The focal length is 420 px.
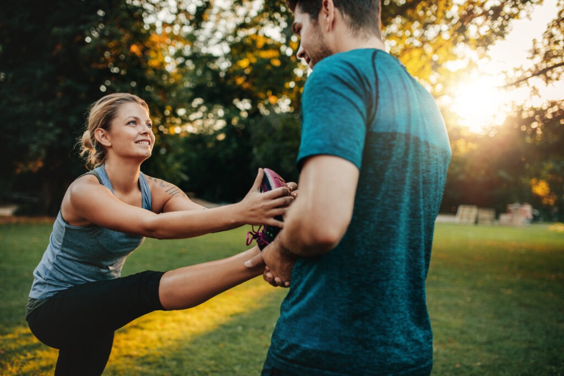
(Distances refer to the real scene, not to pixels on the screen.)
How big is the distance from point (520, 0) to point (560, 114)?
10.1ft

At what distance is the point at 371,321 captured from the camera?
1337 mm

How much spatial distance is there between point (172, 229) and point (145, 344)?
3552 mm

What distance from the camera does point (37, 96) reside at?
66.8 feet

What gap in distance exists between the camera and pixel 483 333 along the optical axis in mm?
6016

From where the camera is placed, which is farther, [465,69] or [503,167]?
[503,167]

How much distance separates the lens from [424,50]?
9422mm

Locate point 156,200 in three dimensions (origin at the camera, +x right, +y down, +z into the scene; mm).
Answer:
(-887, 90, 2973)

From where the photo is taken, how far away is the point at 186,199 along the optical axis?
2.99 metres

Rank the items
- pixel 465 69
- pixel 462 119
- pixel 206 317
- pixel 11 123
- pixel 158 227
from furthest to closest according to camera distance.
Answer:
pixel 11 123 > pixel 462 119 > pixel 465 69 > pixel 206 317 > pixel 158 227

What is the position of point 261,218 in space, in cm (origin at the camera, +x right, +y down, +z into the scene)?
(-9, 14, 185)

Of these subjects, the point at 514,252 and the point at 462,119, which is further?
the point at 514,252

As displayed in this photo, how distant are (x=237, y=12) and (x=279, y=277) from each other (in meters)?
14.1

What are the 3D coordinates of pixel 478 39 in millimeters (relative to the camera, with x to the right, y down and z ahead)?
(3382, -2552, 7230)

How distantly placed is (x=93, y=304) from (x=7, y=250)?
11306mm

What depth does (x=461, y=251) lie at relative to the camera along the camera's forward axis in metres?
15.3

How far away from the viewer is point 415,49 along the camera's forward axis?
31.1ft

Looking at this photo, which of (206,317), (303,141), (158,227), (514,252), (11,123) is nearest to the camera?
(303,141)

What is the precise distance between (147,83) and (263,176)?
2138 cm

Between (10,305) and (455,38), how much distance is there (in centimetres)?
877

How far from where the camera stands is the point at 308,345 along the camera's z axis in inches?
52.9

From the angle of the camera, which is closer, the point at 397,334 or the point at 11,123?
the point at 397,334

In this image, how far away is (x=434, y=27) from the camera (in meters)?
9.22
